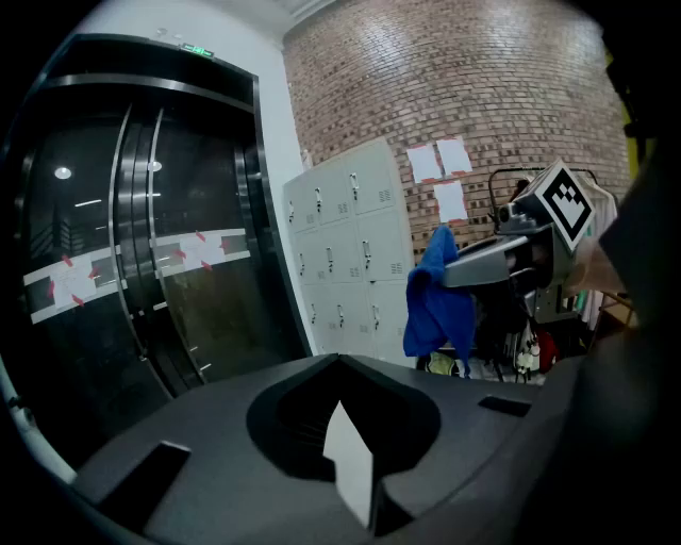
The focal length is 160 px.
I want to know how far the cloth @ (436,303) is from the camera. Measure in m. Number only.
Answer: 0.165
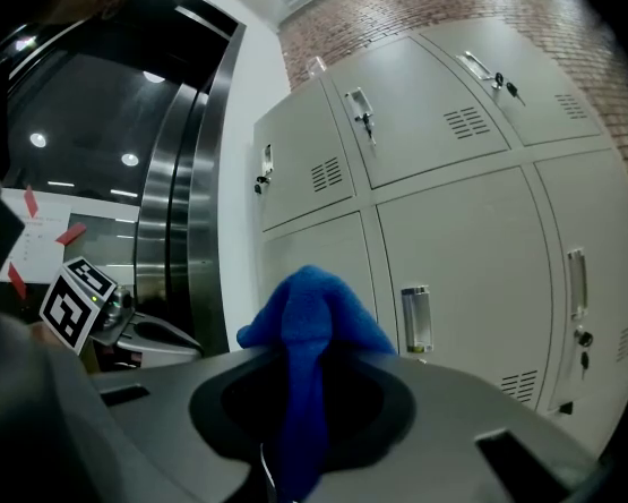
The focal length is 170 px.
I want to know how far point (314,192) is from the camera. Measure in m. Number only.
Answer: 0.363
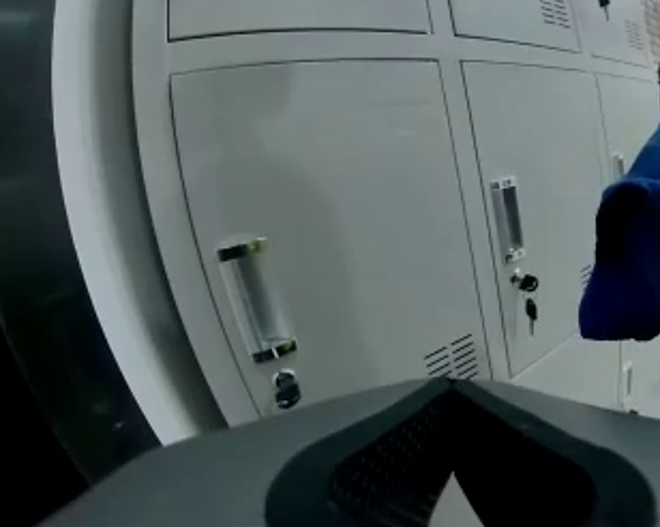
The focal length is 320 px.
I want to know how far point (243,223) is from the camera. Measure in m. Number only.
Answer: 0.287
